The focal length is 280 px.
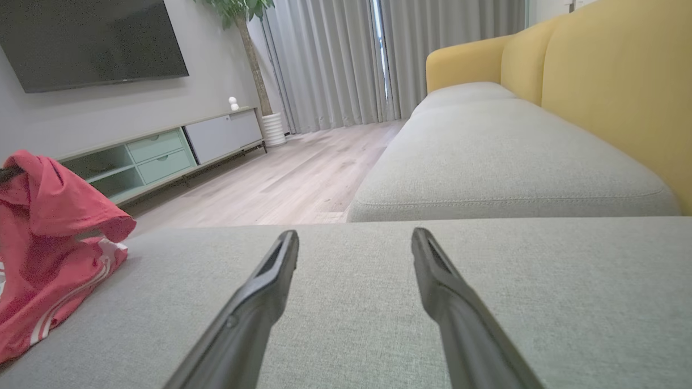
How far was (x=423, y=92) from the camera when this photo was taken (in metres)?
3.335

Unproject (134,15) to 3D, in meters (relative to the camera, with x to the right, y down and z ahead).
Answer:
(-1.589, -1.349, 2.140)

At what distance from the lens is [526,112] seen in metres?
0.936

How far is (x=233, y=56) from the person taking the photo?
3.178 metres

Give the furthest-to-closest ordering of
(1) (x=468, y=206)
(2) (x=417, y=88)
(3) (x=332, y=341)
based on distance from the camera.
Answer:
(2) (x=417, y=88)
(1) (x=468, y=206)
(3) (x=332, y=341)

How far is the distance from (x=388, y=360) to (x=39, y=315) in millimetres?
376

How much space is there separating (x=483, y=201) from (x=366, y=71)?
10.974ft

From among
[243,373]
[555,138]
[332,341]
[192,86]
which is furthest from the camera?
[192,86]

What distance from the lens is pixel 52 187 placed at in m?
0.329

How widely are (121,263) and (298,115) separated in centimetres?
376.5

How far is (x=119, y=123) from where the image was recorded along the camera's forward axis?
82.06 inches

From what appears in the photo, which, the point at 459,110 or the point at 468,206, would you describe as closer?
the point at 468,206

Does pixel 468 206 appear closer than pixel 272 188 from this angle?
Yes

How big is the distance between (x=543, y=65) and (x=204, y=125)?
2304 millimetres

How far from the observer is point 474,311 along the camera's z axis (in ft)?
0.221

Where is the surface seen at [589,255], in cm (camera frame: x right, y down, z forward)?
(22.0, 5.4, 24.0)

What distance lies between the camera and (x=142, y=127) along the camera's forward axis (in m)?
2.244

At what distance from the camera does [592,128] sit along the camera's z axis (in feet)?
2.458

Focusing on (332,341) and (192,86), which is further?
(192,86)

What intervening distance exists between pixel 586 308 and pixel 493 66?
2.566 m

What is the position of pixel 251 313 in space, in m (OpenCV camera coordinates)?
(-0.024, 0.031, 0.070)

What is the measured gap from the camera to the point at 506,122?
837mm

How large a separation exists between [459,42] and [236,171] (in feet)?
8.710
